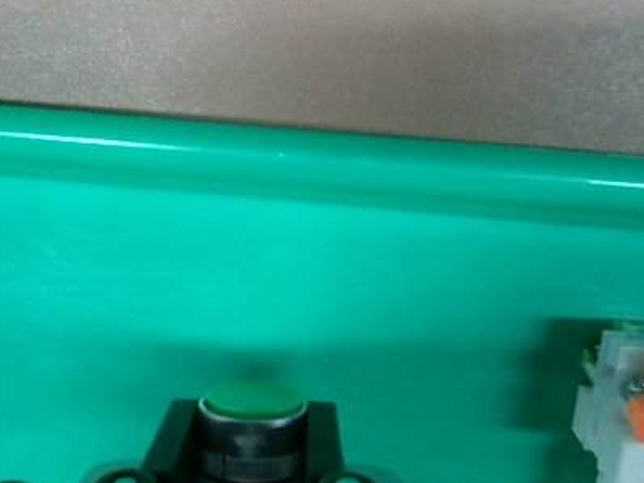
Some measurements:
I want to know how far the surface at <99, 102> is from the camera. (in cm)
16.2 cm.
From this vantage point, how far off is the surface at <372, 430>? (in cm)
18.6 cm.
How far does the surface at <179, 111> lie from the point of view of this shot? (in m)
0.162 m.
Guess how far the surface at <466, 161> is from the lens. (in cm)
14.2 cm.
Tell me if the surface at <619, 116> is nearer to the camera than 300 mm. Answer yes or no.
Yes.
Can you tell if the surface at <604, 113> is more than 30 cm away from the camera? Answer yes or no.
No.
